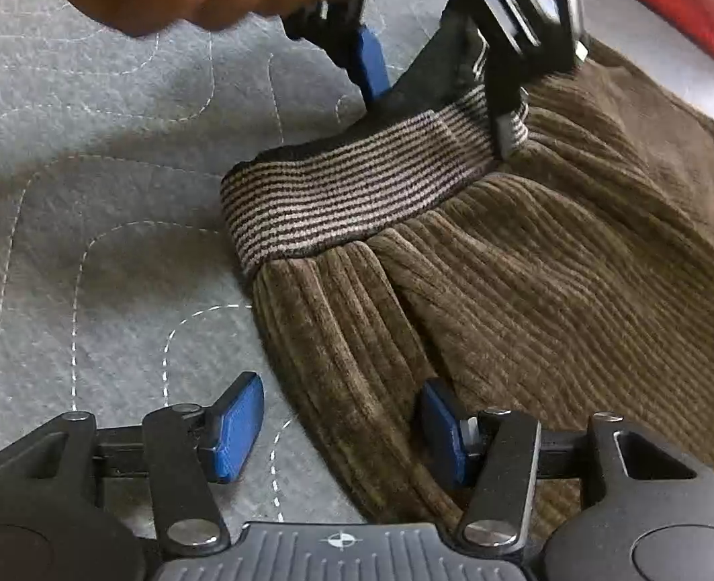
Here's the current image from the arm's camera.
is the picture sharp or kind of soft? a bit soft and grainy
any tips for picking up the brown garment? pinch a fold and lift gently
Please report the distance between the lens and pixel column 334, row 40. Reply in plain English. It's 9.2 inches away.
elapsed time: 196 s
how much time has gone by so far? 196 seconds have gone by.
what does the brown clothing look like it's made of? it looks like a soft, ribbed fabric similar to corduroy.
